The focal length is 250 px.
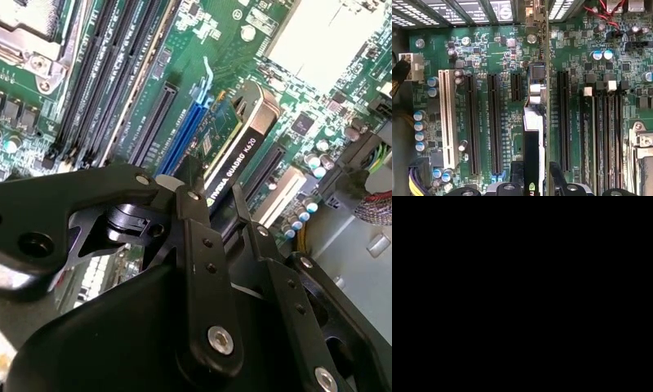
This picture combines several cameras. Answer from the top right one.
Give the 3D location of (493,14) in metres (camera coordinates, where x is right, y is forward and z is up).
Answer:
(-0.022, 0.187, 0.063)

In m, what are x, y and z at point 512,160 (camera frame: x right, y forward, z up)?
(-0.009, 0.230, -0.056)

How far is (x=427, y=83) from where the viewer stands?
0.221 meters

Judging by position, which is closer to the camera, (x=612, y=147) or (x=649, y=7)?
(x=649, y=7)

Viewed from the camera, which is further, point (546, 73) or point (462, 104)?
point (462, 104)

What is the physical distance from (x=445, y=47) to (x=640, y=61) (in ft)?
0.563

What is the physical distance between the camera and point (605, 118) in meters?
0.226

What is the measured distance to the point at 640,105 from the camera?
220 millimetres

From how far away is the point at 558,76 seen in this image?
0.718 ft

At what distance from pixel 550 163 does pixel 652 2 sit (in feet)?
0.491

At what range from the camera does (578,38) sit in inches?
8.68

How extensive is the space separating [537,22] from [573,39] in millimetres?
71

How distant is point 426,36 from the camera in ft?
0.717

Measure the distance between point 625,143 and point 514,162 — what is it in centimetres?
12.2

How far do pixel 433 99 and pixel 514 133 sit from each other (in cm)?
7.7

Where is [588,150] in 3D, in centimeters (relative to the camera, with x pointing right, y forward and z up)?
(5.9, 22.9, -4.7)

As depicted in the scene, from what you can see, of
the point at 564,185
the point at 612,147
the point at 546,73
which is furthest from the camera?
the point at 612,147

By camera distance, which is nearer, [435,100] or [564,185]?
[564,185]

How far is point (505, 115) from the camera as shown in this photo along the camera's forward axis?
0.225 metres

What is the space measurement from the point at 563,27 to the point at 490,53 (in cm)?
6.8

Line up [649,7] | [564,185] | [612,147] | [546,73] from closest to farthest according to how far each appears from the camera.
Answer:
[564,185], [546,73], [649,7], [612,147]

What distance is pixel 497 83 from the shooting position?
0.217 meters

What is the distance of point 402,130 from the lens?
218 mm
